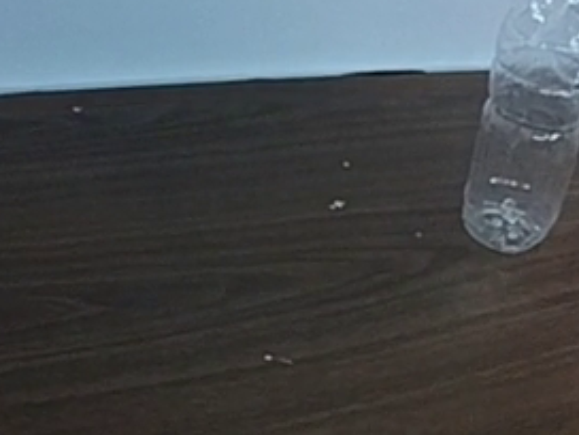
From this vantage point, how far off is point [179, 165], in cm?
Around 48.4 centimeters

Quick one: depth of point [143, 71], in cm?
Around 59.3 centimeters

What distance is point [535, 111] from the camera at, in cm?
Around 38.4 centimeters

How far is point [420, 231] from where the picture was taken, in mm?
Around 457 millimeters

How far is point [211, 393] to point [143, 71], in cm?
Around 33.9 centimeters

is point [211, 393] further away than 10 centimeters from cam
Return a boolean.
True

